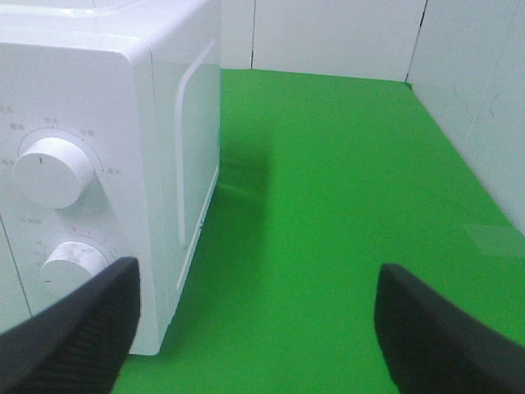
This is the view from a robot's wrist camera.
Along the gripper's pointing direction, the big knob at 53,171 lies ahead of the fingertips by 10.9 cm.
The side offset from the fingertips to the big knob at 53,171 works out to 10.9 cm left.
